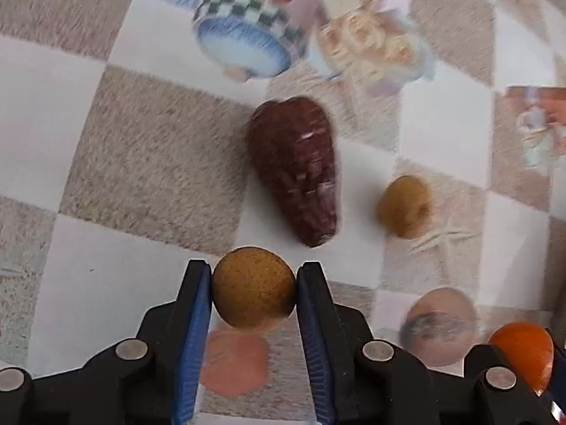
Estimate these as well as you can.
From one end to the other, the wrinkly brown fruit at (x=288, y=135) is roughly 5.2 centimeters.
The breadth of the wrinkly brown fruit at (x=288, y=135) is about 2.7 centimeters.
As for the wrinkly brown fruit at (x=288, y=135) and the small yellow-brown round fruit at (x=255, y=286), the farther away is the wrinkly brown fruit.
